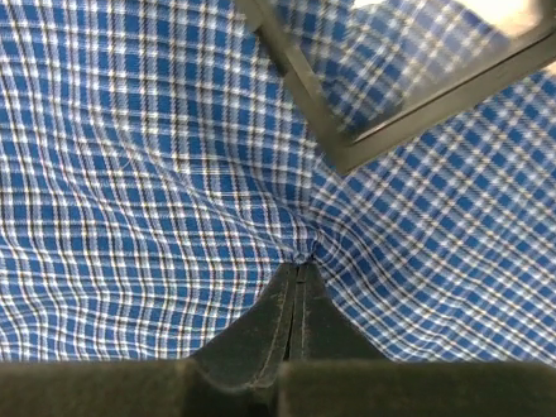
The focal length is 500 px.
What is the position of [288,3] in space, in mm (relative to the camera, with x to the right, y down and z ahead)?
(3, -51, 122)

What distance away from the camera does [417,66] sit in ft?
0.411

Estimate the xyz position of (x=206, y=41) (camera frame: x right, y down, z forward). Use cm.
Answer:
(-1.8, -4.3, 13.0)

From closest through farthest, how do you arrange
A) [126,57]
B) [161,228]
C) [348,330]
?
1. [348,330]
2. [126,57]
3. [161,228]

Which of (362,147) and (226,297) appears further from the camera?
(226,297)

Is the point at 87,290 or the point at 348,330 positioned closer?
the point at 348,330

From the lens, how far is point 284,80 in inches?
5.02

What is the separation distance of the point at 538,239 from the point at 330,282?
65mm

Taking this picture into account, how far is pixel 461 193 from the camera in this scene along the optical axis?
14.0 centimetres

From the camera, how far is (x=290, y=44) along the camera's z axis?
12.4 centimetres

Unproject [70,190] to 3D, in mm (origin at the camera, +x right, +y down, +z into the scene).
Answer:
(-61, -5, 151)

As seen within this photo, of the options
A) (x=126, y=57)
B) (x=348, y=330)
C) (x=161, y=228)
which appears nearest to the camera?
(x=348, y=330)

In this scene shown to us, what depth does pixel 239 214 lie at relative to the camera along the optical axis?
147mm

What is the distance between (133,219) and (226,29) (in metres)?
0.062

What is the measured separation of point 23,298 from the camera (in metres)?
0.170

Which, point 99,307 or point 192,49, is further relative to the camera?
point 99,307

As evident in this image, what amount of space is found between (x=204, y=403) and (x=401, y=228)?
0.114m

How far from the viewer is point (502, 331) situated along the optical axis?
156 millimetres

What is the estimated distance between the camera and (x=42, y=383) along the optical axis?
0.114ft

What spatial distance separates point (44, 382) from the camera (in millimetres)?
35

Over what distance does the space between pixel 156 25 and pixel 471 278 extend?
0.116m

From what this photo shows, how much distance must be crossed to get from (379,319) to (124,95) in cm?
10.1

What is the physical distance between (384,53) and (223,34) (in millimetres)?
42
